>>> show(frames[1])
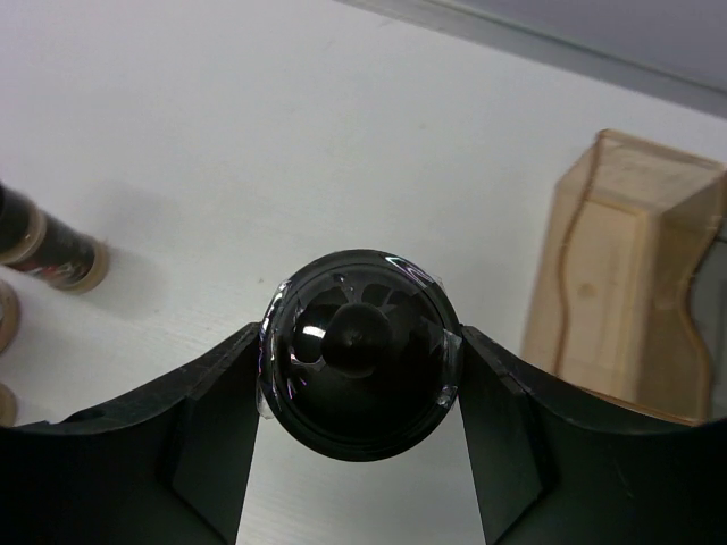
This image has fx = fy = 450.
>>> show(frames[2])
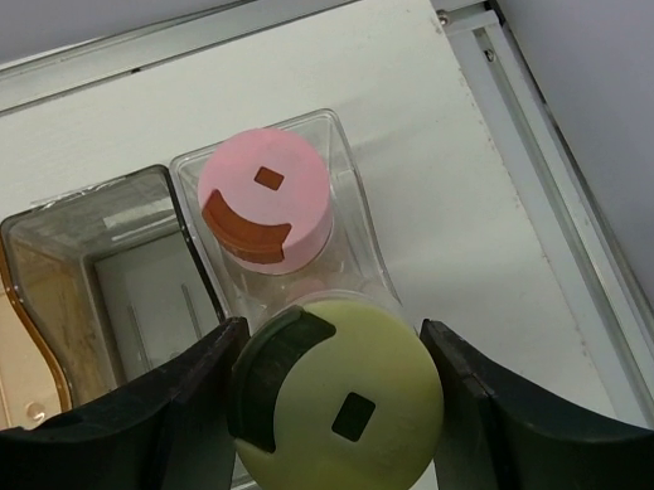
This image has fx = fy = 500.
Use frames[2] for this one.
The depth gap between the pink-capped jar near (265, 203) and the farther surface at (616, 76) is 97 millimetres.
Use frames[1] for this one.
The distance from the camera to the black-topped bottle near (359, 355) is 116 millimetres.
